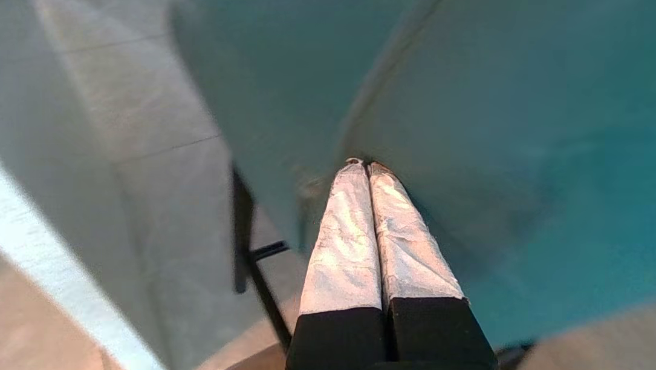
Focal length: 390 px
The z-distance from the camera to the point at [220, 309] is 820 mm.
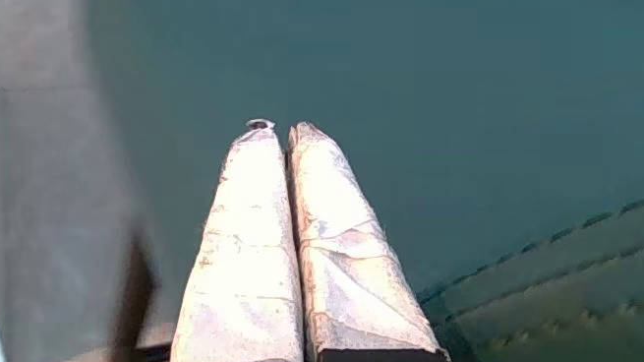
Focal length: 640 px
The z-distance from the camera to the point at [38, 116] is 1099 mm.
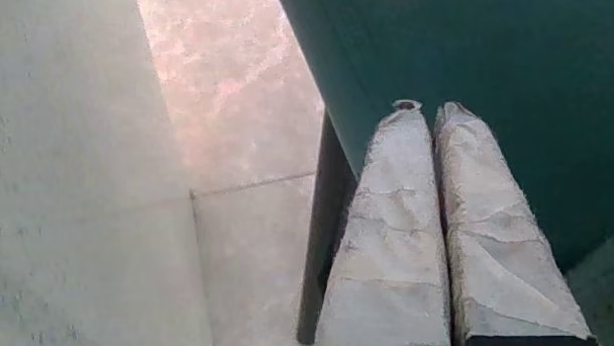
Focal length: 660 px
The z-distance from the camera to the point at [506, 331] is 81 mm.
